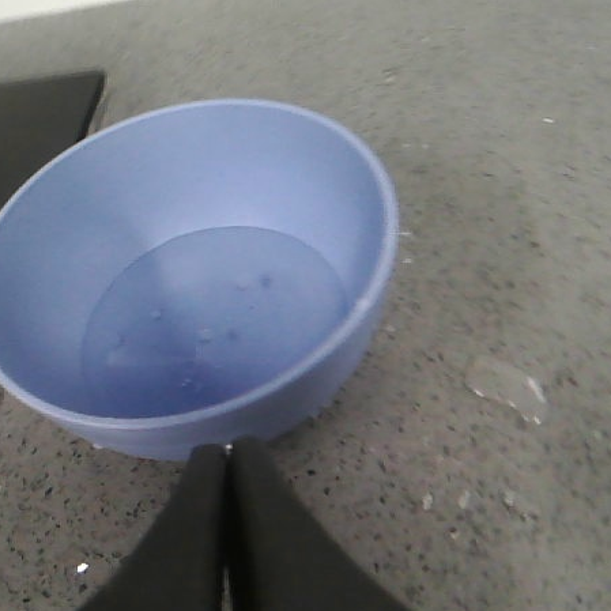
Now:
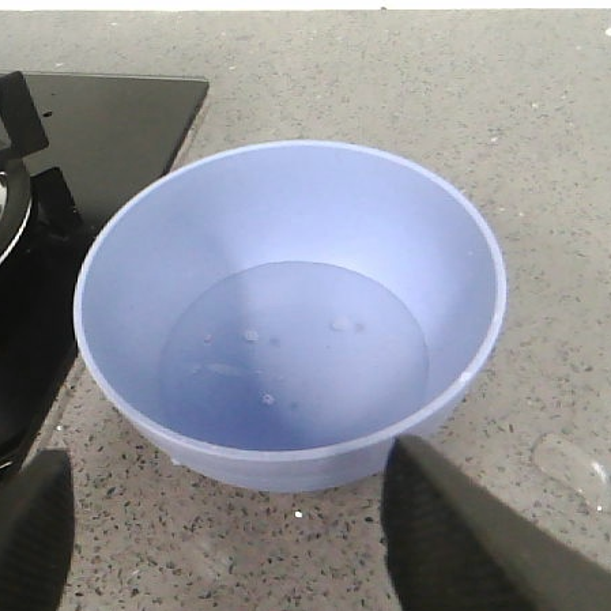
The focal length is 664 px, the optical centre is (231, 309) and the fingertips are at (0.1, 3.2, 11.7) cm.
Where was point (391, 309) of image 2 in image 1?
[304, 259]
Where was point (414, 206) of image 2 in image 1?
[303, 150]
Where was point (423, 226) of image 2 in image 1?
[318, 169]
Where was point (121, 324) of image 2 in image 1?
[31, 321]
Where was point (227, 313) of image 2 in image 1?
[145, 293]
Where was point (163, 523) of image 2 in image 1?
[106, 513]
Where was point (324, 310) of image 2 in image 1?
[239, 272]
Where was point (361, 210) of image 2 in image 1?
[257, 165]
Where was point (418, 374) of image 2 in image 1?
[338, 318]
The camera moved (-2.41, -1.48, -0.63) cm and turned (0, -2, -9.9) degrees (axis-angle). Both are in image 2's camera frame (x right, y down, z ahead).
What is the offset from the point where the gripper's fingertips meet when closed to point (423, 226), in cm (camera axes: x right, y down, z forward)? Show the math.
Same point in image 1: (318, 169)
Lens distortion: small
Corrected for the turn = (318, 169) rotated by (0, 2, 9.9) degrees = (365, 187)
Shift in x = 365 - 423 = -58 px
Pixels from centre = 365 - 231 = 134 px
Depth = (focal length × move right - pixels from centre × move ahead) / shift = (664 × (-2.41) - 134 × (-0.63)) / (-58) = (-1600.24 - (-84.42)) / (-58) = -1515.82 / (-58) = 26.1 cm
Right of the camera = (x - centre x) × depth / focal length = (423 - 231) × 26.1 / 664 = 7.5 cm
Down from the camera = (y - centre y) × depth / focal length = (226 - 309) × 26.1 / 664 = -3.3 cm
Offset = (right, down, depth) - fingertips = (7.5, -3.3, 26.1) - (0.1, 3.2, 11.7) = (7.4, -6.5, 14.4) cm
Would closing now pinch that exact spot? no
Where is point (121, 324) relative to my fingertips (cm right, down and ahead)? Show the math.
Same point in image 1: (31, 321)
Lens distortion: small
Corrected for the turn = (31, 321) rotated by (0, 2, 9.9) degrees = (57, 289)
Shift in x = 57 - 121 = -64 px
Pixels from centre = 57 - 231 = -174 px
Depth = (focal length × move right - pixels from centre × move ahead) / shift = (664 × (-2.41) - (-174) × (-0.63)) / (-64) = (-1600.24 - 109.62) / (-64) = -1709.86 / (-64) = 26.7 cm
Right of the camera = (x - centre x) × depth / focal length = (121 - 231) × 26.7 / 664 = -4.4 cm
Down from the camera = (y - centre y) × depth / focal length = (324 - 309) × 26.7 / 664 = 0.6 cm
Offset = (right, down, depth) - fingertips = (-4.4, 0.6, 26.7) - (0.1, 3.2, 11.7) = (-4.5, -2.6, 15.0) cm
Would closing now pinch that exact spot? no
